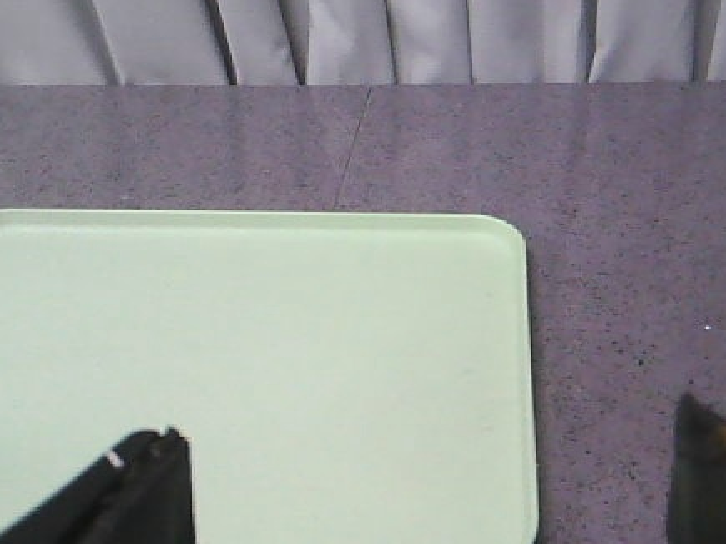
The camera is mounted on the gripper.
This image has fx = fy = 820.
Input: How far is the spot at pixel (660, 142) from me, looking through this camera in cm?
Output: 61.8 centimeters
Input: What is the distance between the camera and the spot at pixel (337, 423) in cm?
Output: 40.5 centimeters
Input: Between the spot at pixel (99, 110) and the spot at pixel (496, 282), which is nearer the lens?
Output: the spot at pixel (496, 282)
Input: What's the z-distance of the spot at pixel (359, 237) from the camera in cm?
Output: 53.0 centimeters
